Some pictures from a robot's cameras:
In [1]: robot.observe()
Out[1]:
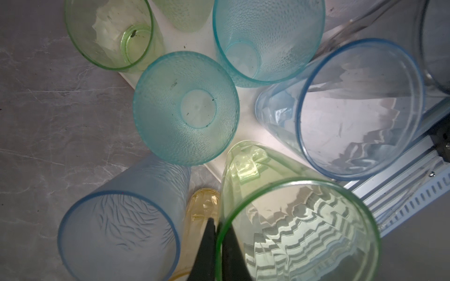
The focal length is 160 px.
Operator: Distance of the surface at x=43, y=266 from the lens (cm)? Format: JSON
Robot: {"estimate_cm": 27.0}
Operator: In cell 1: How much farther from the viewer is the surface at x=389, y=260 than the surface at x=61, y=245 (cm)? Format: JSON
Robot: {"estimate_cm": 19.6}
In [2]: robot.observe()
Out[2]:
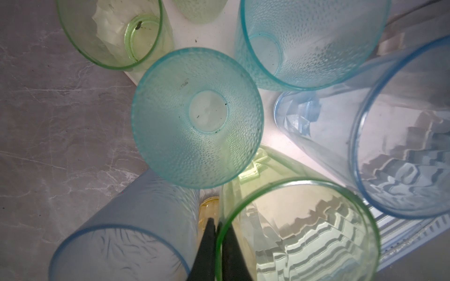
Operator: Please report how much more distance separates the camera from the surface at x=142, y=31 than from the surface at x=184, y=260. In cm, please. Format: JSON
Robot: {"estimate_cm": 9.2}
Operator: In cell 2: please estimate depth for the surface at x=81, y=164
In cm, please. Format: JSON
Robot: {"estimate_cm": 22.2}
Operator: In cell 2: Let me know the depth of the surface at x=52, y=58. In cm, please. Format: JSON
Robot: {"estimate_cm": 19.3}
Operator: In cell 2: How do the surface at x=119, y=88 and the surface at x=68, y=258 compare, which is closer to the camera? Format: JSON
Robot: {"estimate": "surface at x=68, y=258"}
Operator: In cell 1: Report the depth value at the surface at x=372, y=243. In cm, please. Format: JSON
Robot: {"estimate_cm": 8.3}
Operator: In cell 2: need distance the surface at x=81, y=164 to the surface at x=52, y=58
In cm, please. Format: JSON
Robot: {"estimate_cm": 12.9}
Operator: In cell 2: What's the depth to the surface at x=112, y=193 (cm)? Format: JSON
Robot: {"estimate_cm": 23.3}
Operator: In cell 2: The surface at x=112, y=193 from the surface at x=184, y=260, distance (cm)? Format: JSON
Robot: {"estimate_cm": 20.0}
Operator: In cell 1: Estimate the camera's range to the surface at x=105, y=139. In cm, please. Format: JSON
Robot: {"estimate_cm": 23.5}
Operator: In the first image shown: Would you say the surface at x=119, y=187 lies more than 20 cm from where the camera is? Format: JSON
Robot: {"estimate": false}
